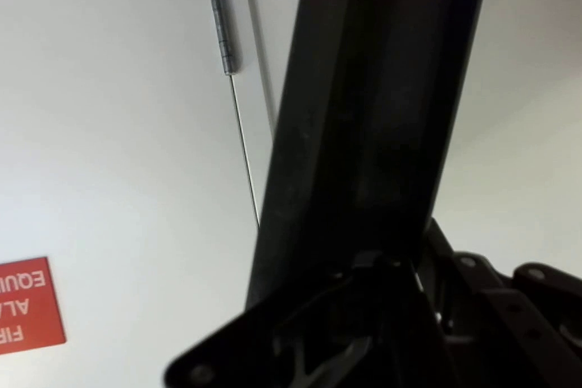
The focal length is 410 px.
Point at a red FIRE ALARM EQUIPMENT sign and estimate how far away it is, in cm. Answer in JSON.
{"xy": [14, 317], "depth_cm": 67.8}
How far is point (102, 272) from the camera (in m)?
0.68
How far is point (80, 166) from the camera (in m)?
0.67
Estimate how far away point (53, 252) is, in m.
0.67
